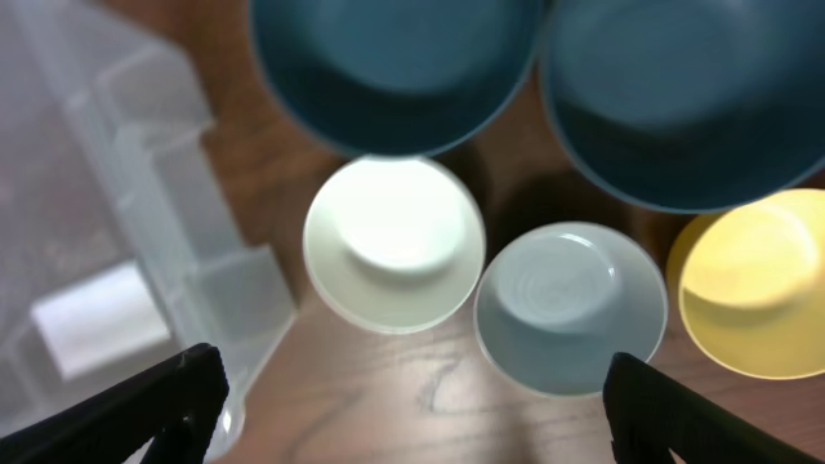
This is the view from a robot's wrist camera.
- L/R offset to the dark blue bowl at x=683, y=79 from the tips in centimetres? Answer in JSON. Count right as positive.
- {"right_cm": 18.0}
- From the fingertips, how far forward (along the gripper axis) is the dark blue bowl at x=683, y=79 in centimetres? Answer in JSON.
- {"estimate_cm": 22.0}
